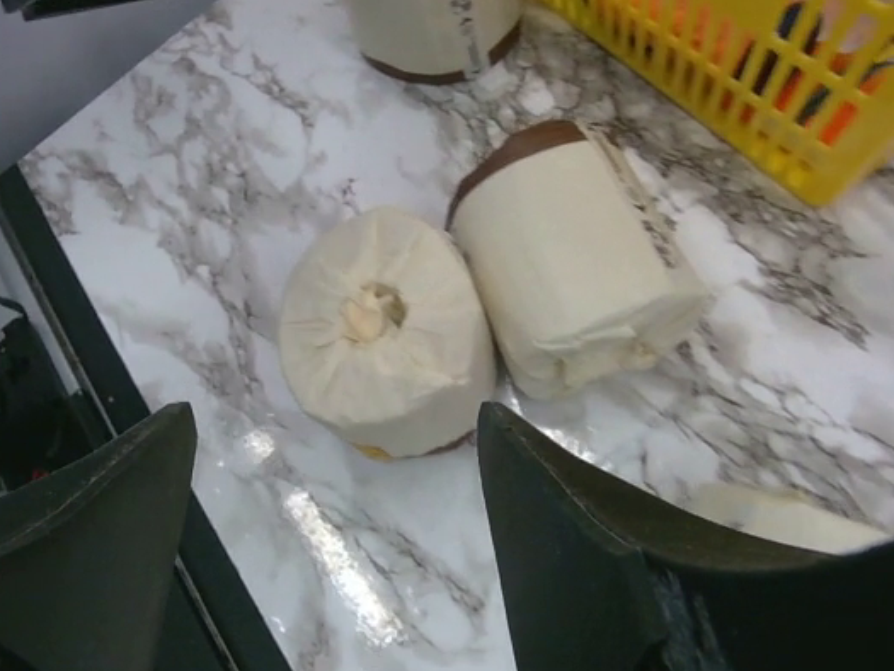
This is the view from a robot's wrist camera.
Carrying the roll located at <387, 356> to the yellow basket located at <762, 21> means a horizontal move to the right in the frame.
The vertical direction in the picture that takes the yellow basket located at <762, 21> to the roll is down.
